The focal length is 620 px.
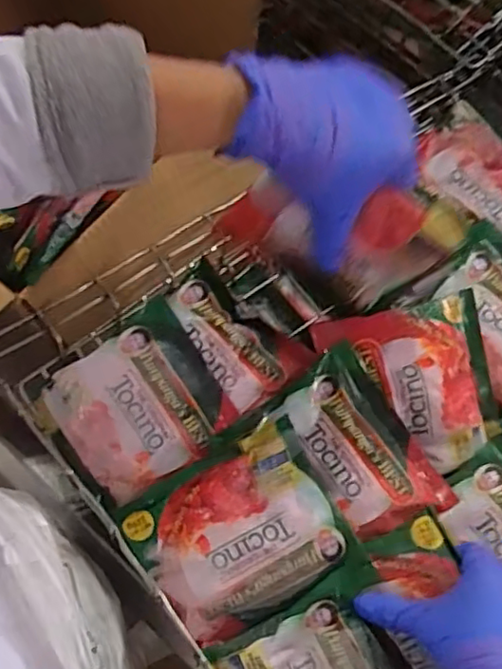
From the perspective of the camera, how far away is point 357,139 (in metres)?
0.39

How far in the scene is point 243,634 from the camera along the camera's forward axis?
413 mm

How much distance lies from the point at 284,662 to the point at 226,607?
0.05m

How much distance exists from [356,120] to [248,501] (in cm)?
25.4

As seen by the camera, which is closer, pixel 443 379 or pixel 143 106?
pixel 143 106

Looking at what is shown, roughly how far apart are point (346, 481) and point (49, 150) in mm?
300

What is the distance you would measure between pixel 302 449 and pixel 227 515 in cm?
7.5

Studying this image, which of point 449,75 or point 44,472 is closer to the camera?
point 44,472

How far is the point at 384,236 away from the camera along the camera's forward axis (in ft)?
1.49

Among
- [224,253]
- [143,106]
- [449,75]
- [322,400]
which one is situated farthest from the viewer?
[449,75]

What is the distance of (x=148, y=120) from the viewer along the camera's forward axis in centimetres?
34.6

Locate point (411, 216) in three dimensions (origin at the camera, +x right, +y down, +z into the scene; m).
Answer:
(0.105, -0.075, 0.442)

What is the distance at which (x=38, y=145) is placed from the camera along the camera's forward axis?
33.4 centimetres

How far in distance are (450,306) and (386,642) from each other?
26.6 cm

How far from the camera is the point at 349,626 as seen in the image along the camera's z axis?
0.41 meters

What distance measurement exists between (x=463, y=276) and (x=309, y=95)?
240 mm

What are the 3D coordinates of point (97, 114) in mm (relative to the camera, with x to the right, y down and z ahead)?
(-81, -112, 336)

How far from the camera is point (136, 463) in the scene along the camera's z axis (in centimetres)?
44.5

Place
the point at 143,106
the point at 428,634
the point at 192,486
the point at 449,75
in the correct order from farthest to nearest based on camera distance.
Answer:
the point at 449,75, the point at 192,486, the point at 428,634, the point at 143,106

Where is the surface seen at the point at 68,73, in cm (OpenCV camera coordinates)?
(-9.4, -13.1, 33.2)

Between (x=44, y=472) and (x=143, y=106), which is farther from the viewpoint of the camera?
(x=44, y=472)

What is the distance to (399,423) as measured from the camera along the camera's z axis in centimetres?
49.9

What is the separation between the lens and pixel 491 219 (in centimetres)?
59.1
